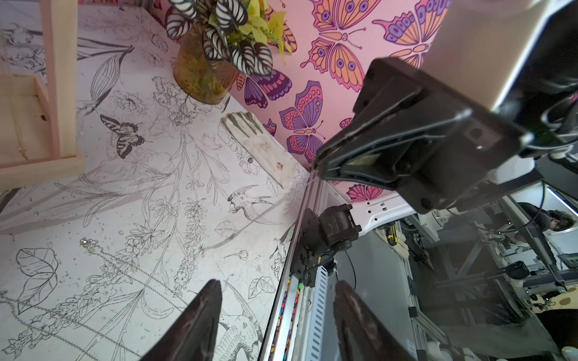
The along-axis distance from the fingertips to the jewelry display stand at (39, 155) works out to 8.1 inches.
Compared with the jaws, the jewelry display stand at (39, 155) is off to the left.
